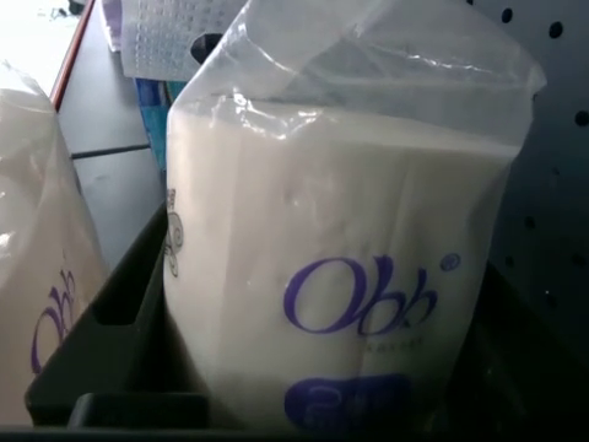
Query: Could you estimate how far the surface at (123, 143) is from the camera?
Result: 45.4 cm
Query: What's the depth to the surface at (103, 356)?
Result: 7.1 cm
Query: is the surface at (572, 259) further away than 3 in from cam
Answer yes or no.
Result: yes
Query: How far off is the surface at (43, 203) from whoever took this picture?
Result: 12.5 cm
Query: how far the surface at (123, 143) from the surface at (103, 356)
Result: 43.3 cm
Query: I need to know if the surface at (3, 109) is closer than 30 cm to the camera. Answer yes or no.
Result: yes
